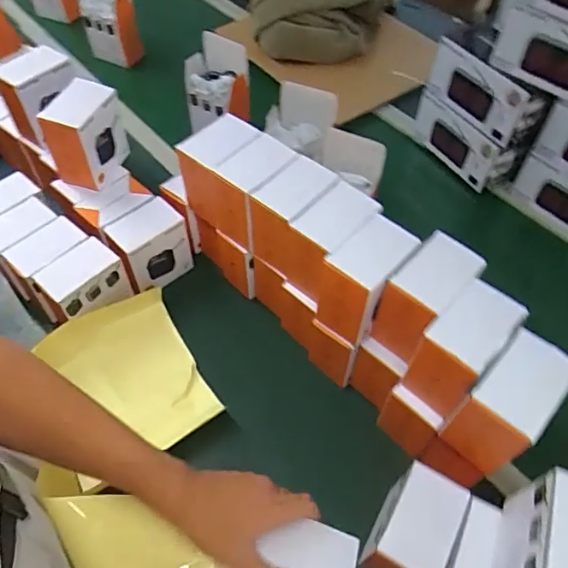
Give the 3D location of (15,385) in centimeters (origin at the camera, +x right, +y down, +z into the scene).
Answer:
(-21.2, 8.0, 39.6)

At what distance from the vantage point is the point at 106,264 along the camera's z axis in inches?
26.63

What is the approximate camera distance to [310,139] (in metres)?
0.842

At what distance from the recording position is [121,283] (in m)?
0.717

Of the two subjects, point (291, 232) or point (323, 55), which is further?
point (323, 55)

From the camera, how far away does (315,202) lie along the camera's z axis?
594mm

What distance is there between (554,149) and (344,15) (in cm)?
53.4

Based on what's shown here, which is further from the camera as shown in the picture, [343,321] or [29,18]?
[29,18]

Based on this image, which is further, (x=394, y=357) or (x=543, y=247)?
(x=543, y=247)

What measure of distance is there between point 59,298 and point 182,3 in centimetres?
114.4

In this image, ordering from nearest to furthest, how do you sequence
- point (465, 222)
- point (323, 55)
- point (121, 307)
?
point (121, 307), point (465, 222), point (323, 55)

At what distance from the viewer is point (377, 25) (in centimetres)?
117.4

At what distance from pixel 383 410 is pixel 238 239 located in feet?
0.981

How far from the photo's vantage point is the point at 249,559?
0.445 m

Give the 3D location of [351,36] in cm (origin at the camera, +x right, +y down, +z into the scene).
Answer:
(14.2, -52.4, 106.2)

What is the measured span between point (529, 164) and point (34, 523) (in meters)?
0.859

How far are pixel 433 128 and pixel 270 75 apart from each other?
468 mm

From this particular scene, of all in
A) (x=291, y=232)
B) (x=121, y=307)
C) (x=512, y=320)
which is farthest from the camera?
(x=121, y=307)

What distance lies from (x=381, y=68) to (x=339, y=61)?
10.0cm

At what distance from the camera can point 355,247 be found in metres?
0.551

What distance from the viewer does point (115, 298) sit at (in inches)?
28.39

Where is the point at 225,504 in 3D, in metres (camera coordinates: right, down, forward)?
(-0.053, 0.198, 0.451)

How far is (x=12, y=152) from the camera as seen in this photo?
0.880 meters
